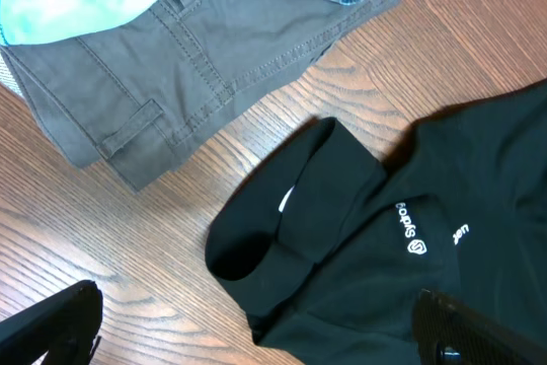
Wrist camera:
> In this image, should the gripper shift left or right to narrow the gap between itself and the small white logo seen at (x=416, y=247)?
right
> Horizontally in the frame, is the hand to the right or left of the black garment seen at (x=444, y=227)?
left
